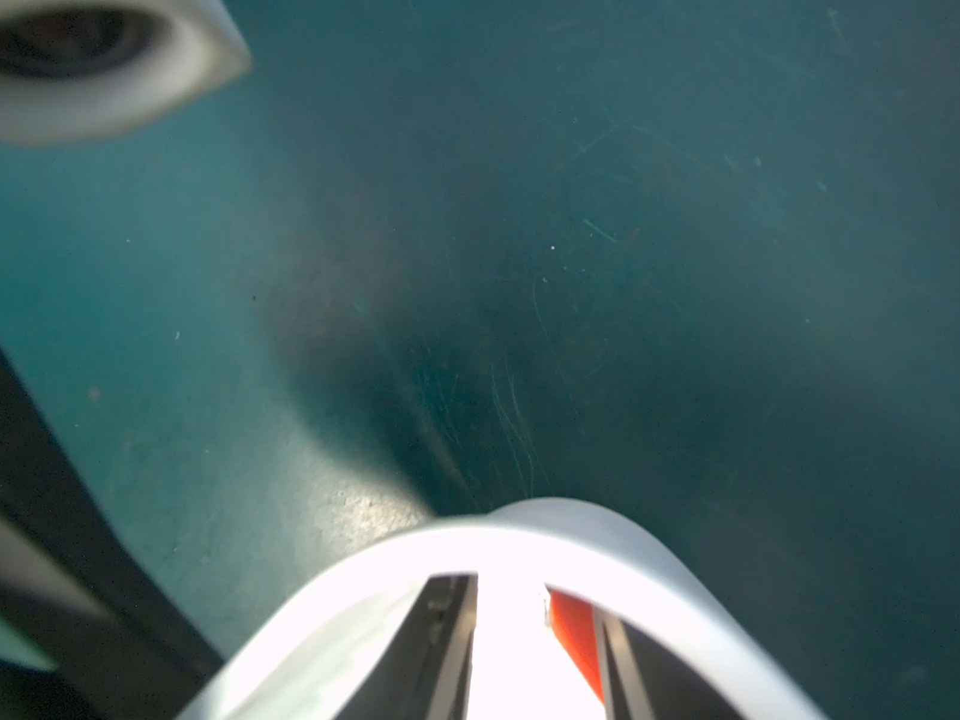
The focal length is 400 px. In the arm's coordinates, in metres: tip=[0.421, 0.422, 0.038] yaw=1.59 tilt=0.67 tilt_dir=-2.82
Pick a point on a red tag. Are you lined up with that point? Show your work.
Red tag: pixel (575, 630)
Spot straight below the gripper: (546, 582)
Gap right in the picture ≈ 0.007 m
Gap up in the picture ≈ -0.011 m
Picture right, in the arm's axes = (cos(yaw), sin(yaw)) = (cos(1.59), sin(1.59)) = (-0.019, 1.000)
Picture up, in the arm's axes = (-sin(yaw), cos(yaw)) = (-1.000, -0.019)
Move = gap right × picture right + gap up × picture up = 0.007 × (-0.019, 1.000) + (-0.011) × (-1.000, -0.019) = (0.011, 0.007) m
Target = tip + move = (0.421, 0.422) + (0.011, 0.007) = (0.432, 0.429) m
Distance to move = √(0.011² + 0.007²) = 0.013 m
Lined up (within 0.02 m)? 0.013 < 0.02, so yes
